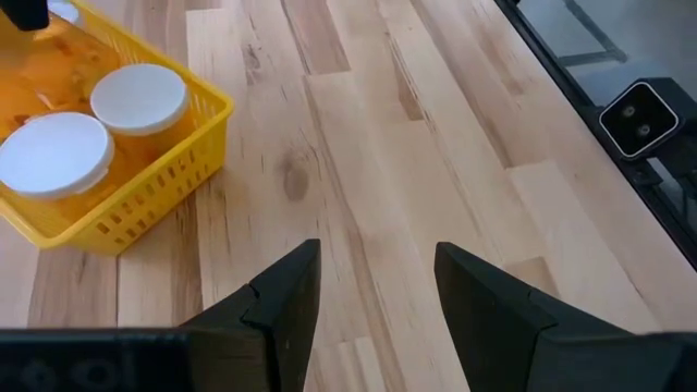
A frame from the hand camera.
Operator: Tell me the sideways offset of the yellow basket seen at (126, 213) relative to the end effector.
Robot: Left: 0.125 m.
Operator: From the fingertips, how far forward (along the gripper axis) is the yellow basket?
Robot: Approx. 0.069 m.
